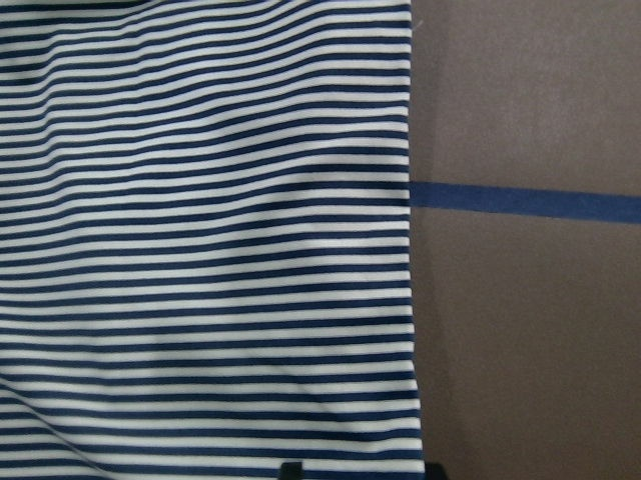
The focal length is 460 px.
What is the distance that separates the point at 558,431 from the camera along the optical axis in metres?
0.154

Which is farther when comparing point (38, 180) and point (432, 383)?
point (38, 180)

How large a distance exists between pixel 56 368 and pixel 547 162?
8.10 inches

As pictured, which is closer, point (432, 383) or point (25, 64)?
point (432, 383)

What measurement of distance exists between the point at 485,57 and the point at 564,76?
3.0cm

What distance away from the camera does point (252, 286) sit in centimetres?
18.1

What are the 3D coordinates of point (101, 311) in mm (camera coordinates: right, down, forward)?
(-90, 30, 188)

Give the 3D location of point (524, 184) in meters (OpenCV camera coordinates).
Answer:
(0.074, -0.020, 0.169)

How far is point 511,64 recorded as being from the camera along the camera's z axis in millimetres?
178

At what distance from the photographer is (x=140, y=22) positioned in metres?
0.210

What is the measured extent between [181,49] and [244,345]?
0.132 meters

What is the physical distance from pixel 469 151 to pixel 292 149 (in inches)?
2.66

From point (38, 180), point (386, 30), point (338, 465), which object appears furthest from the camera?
point (38, 180)

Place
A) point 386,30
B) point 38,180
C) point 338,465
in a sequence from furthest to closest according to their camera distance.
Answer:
point 38,180 > point 386,30 > point 338,465

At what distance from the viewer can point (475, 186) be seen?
0.172 metres

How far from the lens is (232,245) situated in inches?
7.27

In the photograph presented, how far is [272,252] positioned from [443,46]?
10.6 cm

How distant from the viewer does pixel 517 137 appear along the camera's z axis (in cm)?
17.2

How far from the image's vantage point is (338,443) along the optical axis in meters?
0.165

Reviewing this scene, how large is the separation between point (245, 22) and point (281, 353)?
0.141m

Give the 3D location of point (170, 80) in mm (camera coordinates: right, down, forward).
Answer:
(-67, -70, 204)

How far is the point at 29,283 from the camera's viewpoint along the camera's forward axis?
0.198 meters

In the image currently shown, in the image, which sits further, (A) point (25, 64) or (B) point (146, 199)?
(A) point (25, 64)
